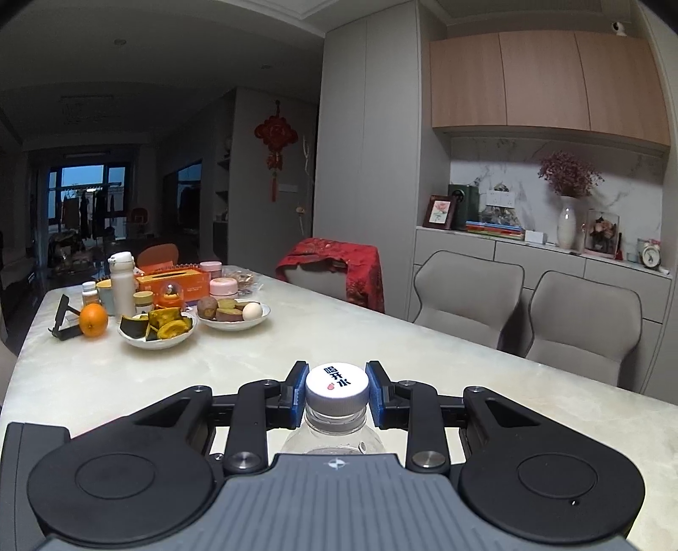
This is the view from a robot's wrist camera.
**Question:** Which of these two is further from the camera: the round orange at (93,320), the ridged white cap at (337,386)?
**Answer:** The round orange.

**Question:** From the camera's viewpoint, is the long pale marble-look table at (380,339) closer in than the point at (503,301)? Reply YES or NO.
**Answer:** YES.

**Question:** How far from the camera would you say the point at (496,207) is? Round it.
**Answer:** 139 cm.

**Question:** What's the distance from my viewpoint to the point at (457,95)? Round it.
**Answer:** 127 cm.

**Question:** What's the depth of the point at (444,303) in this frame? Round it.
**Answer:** 106 cm.

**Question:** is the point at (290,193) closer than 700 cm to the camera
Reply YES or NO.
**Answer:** YES.

